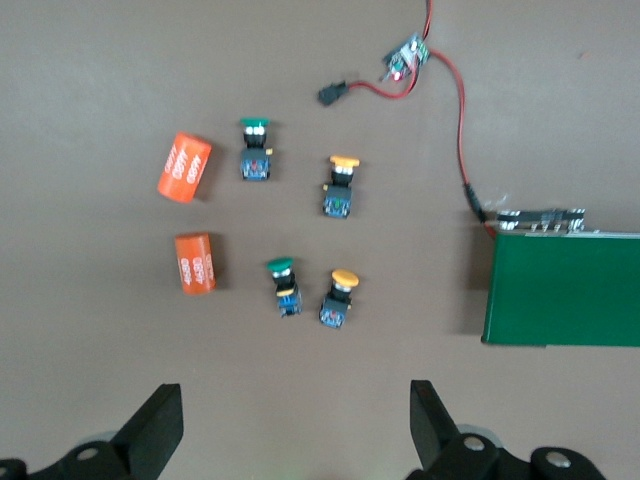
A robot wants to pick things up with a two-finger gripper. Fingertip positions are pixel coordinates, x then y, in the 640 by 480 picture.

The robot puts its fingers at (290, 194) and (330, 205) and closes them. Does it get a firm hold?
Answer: No

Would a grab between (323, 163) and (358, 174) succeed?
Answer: Yes

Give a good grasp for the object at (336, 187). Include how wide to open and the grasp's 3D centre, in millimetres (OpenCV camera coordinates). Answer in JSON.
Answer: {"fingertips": [[317, 182], [358, 190]], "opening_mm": 57, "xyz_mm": [21, -79, 527]}

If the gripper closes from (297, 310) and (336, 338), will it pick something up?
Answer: No

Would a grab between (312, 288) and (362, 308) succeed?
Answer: Yes

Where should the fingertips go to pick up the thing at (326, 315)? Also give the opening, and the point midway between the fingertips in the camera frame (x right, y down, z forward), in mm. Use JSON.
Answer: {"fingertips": [[319, 290], [356, 302]], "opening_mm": 57, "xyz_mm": [22, 75, 564]}

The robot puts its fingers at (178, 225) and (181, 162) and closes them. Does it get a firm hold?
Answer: No

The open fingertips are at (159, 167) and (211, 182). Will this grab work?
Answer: Yes

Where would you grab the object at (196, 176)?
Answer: [[161, 156], [214, 186]]

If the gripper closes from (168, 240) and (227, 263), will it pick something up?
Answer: Yes

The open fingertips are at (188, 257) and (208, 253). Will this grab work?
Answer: No

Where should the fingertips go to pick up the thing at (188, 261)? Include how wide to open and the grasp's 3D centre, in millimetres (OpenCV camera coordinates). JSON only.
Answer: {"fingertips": [[172, 260], [228, 264]], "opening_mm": 80, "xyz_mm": [-175, 26, 553]}

